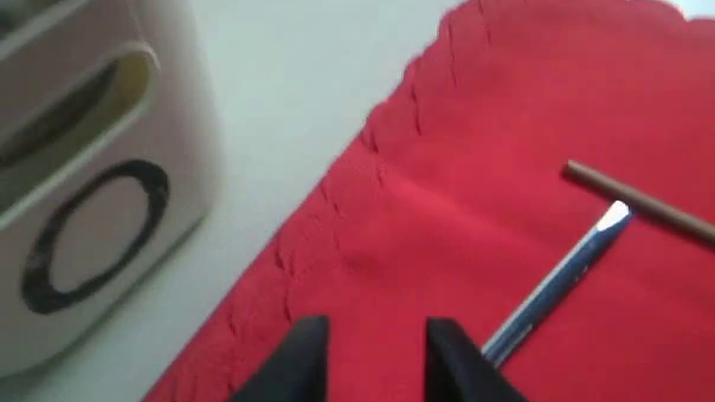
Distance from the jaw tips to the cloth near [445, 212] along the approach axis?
150 mm
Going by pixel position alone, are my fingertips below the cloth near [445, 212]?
yes
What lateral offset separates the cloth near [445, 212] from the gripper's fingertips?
right by 30 mm
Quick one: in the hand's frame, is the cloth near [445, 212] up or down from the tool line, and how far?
down by 26 mm
